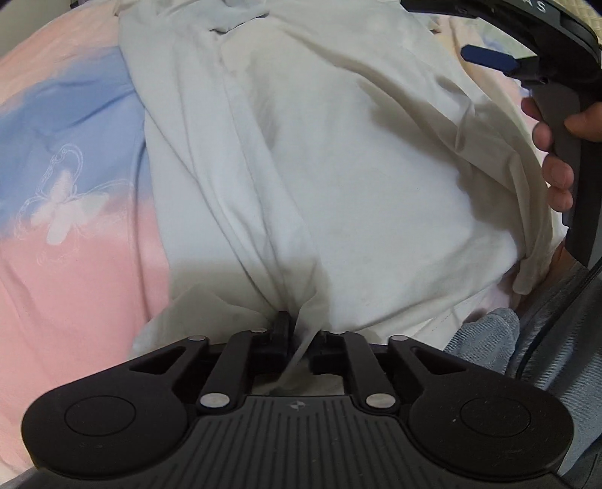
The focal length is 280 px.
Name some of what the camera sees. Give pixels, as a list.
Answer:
- T-shirt (339, 169)

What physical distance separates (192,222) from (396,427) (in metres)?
0.126

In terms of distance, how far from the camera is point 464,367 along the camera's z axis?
0.069m

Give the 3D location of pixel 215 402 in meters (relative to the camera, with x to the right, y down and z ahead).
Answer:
(-0.020, 0.036, 0.059)

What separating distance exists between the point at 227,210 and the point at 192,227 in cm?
2.0

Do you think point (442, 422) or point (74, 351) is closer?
point (442, 422)

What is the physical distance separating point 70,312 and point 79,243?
0.043 meters

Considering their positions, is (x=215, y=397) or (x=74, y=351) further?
(x=74, y=351)

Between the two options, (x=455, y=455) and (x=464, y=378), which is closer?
(x=455, y=455)

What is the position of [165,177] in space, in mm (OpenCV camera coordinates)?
(-72, -41, 140)

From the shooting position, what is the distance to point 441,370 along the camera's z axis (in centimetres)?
7.5

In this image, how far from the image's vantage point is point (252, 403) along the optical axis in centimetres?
6.0

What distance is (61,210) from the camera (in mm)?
138

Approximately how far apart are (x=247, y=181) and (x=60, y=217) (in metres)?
0.131

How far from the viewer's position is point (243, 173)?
142 millimetres

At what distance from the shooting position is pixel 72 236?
0.136 meters

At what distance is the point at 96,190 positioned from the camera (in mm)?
148

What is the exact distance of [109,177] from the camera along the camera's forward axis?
152mm
